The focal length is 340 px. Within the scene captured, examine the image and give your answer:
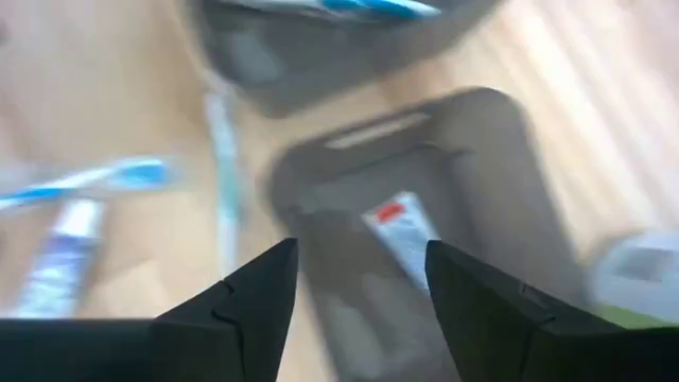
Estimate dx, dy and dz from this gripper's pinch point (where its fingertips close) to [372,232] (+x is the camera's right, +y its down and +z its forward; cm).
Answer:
(1.5, 0.9, 13.5)

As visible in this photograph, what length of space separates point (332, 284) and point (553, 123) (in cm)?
20.5

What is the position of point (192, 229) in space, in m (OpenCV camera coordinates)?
(-0.101, 0.025, 0.241)

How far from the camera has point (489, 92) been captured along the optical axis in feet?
0.58

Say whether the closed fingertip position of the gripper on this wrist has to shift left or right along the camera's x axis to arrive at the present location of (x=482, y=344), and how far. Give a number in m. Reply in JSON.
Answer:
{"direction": "right", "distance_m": 0.020}

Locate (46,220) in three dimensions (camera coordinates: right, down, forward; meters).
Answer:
(-0.201, 0.018, 0.236)

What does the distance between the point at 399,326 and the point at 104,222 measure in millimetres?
218

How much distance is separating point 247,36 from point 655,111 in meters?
0.32

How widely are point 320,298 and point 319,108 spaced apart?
13.5 cm

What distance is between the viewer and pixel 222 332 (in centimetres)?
5.5

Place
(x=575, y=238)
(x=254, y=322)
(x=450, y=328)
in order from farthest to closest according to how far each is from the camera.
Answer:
1. (x=575, y=238)
2. (x=450, y=328)
3. (x=254, y=322)

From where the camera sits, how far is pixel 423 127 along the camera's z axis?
9.89 inches

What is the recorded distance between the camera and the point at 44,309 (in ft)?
0.74

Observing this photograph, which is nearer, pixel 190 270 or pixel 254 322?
pixel 254 322

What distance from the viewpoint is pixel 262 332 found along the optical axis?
7.2 centimetres

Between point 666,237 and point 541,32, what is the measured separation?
0.17 m

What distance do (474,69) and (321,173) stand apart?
14.0 centimetres

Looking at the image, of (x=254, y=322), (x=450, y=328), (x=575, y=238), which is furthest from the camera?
(x=575, y=238)

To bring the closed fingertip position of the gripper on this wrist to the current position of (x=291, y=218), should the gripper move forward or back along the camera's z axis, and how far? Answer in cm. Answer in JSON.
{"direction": "forward", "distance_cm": 13.4}

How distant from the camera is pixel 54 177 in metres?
0.24

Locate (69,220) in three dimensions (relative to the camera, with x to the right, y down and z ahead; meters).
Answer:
(-0.172, 0.017, 0.220)

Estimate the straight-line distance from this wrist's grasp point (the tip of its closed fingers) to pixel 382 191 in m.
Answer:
0.14

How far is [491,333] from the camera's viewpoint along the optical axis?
0.07 meters

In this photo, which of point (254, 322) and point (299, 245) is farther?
point (299, 245)

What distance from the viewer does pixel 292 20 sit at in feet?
0.83

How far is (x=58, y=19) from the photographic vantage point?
0.25 meters
